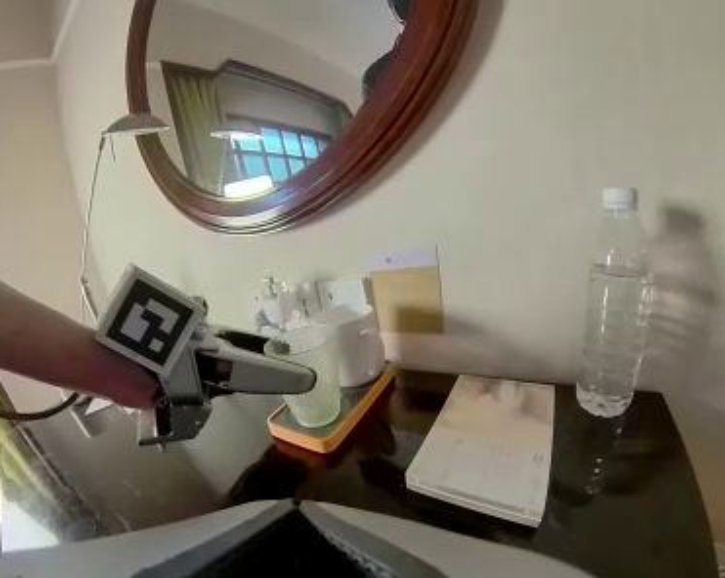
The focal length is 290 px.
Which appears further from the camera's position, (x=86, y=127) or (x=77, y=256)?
(x=77, y=256)

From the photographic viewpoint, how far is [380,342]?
1.264ft

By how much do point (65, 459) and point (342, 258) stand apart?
22.07 inches

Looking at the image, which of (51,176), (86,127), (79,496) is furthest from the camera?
(51,176)

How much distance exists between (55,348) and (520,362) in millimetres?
492

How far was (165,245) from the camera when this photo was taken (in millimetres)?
697

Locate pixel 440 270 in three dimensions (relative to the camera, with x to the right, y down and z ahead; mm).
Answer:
(102, -25, 394)

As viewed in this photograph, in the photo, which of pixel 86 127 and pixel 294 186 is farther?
pixel 86 127

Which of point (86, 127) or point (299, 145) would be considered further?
point (86, 127)

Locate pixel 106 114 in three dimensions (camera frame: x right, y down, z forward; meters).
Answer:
(-0.770, -0.616, 0.690)

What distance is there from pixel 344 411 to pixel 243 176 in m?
0.437

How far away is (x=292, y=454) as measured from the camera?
28.1cm

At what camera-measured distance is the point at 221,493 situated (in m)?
0.227

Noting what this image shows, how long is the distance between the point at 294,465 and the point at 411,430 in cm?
13.3

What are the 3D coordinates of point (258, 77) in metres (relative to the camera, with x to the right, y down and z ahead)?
(-0.152, -0.359, 0.434)

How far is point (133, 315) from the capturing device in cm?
17.4

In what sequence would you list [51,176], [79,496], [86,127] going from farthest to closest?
[51,176]
[86,127]
[79,496]

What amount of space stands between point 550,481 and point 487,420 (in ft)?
0.275

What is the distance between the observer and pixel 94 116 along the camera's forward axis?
726 millimetres

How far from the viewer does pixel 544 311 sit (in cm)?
34.3

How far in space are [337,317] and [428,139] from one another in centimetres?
25.4

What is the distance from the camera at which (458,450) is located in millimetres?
243

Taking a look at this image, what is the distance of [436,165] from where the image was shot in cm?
36.3
